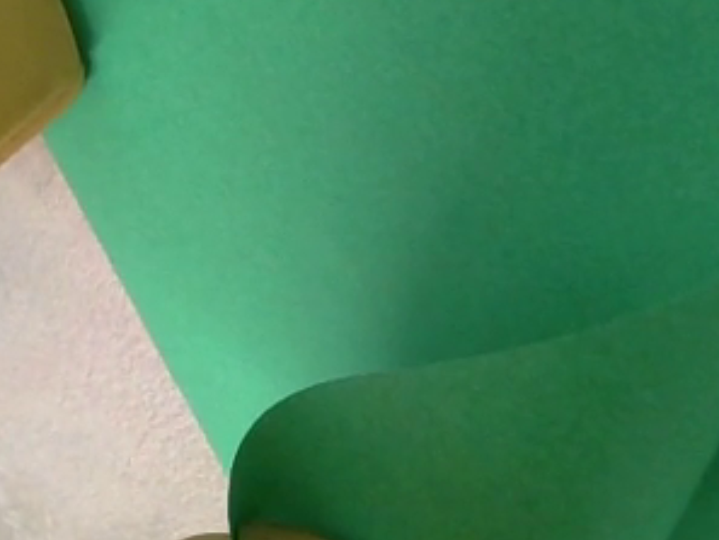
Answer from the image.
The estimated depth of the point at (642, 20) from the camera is 6.4cm.
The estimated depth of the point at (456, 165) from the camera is 7.9cm.
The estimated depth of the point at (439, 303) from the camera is 8.8cm.
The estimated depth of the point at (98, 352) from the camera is 13.8cm.
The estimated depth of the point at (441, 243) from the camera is 8.4cm.
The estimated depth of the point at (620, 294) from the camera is 7.5cm.
